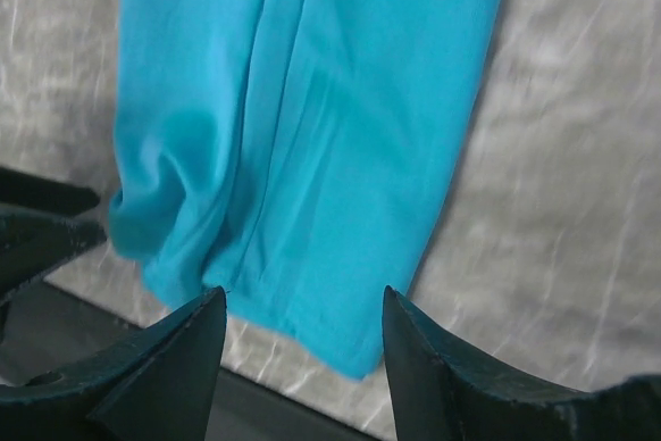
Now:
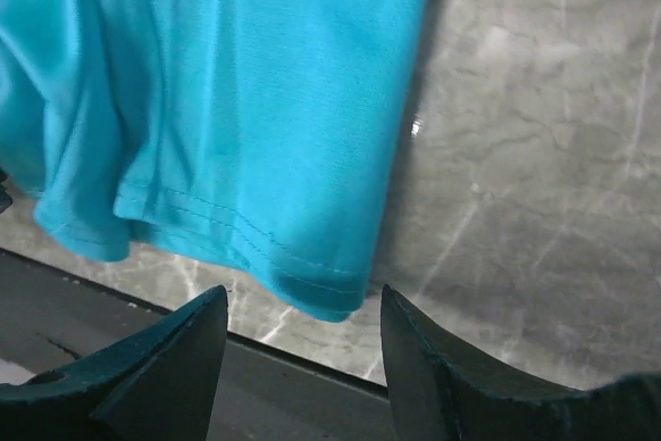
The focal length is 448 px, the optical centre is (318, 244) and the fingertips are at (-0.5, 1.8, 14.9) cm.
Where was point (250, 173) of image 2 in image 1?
[310, 270]
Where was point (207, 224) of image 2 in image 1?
[269, 299]
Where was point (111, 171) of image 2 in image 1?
[206, 252]
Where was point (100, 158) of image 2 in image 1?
[208, 244]
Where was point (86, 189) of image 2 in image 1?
[192, 262]
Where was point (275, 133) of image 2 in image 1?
[334, 249]
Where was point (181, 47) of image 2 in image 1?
[281, 185]
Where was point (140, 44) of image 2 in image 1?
[256, 179]
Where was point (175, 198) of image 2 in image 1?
[250, 278]
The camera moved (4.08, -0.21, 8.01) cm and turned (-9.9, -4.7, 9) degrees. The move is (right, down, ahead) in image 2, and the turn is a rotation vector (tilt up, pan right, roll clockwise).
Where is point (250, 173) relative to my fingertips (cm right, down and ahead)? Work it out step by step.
Match in image 1: (310, 270)
Lens distortion: small
Corrected for the turn = (310, 270) rotated by (9.9, 4.7, -9) degrees = (345, 191)
Shift in x = 345 - 250 = 95 px
Pixels from centre = 345 - 318 = 27 px
Depth = (focal length · move right - pixels from centre · move ahead) / shift = (448 · 4.08 - 27 · 8.01) / 95 = (1827.84 - 216.27) / 95 = 1611.57 / 95 = 17.0 cm
Right of the camera = (x - centre x) · depth / focal length = (250 - 318) · 17.0 / 448 = -2.6 cm
Down from the camera = (y - centre y) · depth / focal length = (173 - 244) · 17.0 / 448 = -2.7 cm
Offset = (right, down, depth) - fingertips = (-2.6, -2.7, 17.0) - (-0.5, 1.8, 14.9) = (-2.1, -4.5, 2.1) cm
Between the fingers? no
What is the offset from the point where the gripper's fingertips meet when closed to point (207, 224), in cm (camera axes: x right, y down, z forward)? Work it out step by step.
Match in image 1: (269, 299)
Lens distortion: small
Corrected for the turn = (269, 299) rotated by (9.9, 4.7, -9) degrees = (309, 226)
Shift in x = 309 - 207 = 102 px
Pixels from centre = 309 - 318 = -9 px
Depth = (focal length · move right - pixels from centre · move ahead) / shift = (448 · 4.08 - (-9) · 8.01) / 102 = (1827.84 - (-72.09)) / 102 = 1899.93 / 102 = 18.6 cm
Right of the camera = (x - centre x) · depth / focal length = (207 - 318) · 18.6 / 448 = -4.6 cm
Down from the camera = (y - centre y) · depth / focal length = (224 - 244) · 18.6 / 448 = -0.8 cm
Offset = (right, down, depth) - fingertips = (-4.6, -0.8, 18.6) - (-0.5, 1.8, 14.9) = (-4.1, -2.6, 3.7) cm
Between the fingers? no
